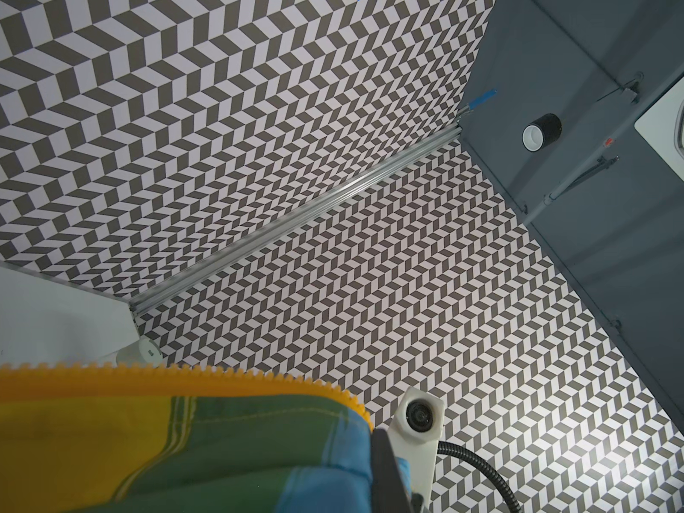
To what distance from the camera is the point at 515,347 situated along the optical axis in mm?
620

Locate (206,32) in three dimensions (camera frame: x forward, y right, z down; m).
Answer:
(0.387, -0.164, -0.255)

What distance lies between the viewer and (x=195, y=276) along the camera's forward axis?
0.72 m

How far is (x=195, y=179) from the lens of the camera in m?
0.54

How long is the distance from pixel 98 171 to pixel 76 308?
0.836 ft

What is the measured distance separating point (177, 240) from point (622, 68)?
2594 millimetres

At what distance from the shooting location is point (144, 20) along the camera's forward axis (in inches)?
13.90

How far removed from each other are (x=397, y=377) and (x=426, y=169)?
0.51 metres

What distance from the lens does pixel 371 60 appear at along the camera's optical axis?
53.0 centimetres

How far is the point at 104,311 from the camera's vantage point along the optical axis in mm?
591

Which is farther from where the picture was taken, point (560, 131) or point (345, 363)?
point (560, 131)

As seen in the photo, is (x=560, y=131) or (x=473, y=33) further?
(x=560, y=131)

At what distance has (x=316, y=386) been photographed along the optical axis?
0.310 feet

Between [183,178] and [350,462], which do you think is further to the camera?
[183,178]

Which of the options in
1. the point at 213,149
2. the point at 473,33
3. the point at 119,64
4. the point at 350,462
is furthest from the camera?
the point at 473,33

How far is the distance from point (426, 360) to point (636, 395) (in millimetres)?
459

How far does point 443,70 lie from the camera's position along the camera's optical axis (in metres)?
0.63

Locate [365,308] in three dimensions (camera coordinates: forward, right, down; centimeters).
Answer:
(68.1, 6.0, 11.9)

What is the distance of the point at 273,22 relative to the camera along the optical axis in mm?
414

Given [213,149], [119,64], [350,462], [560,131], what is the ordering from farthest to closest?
[560,131]
[213,149]
[119,64]
[350,462]

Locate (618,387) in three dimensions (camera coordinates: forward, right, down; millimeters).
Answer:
(573, 608, 268)

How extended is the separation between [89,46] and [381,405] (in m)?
0.68

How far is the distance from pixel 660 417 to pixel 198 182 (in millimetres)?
1040
